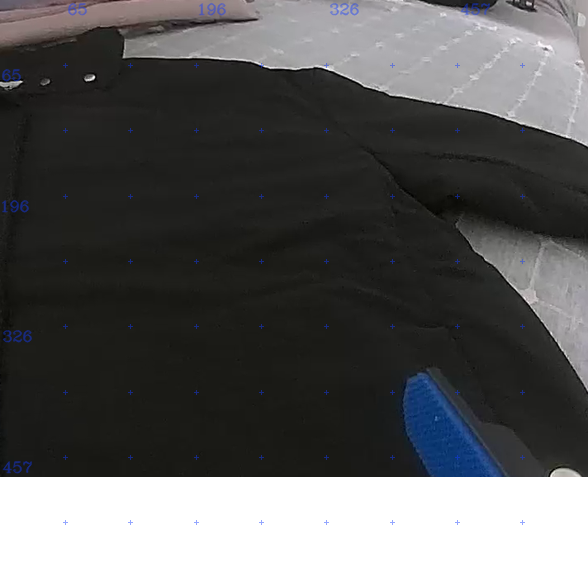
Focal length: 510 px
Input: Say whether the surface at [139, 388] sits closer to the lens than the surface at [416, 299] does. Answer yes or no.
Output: yes
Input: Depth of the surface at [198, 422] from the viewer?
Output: approx. 21.4 cm
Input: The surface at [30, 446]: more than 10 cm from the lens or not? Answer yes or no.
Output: yes
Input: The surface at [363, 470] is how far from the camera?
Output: approx. 20.5 cm
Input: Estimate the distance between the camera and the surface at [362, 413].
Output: approx. 22.8 cm
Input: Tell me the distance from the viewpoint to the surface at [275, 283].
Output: approx. 28.8 cm
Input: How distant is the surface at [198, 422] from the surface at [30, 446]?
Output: approx. 7.7 cm
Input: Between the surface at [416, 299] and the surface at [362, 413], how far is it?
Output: approx. 8.7 cm
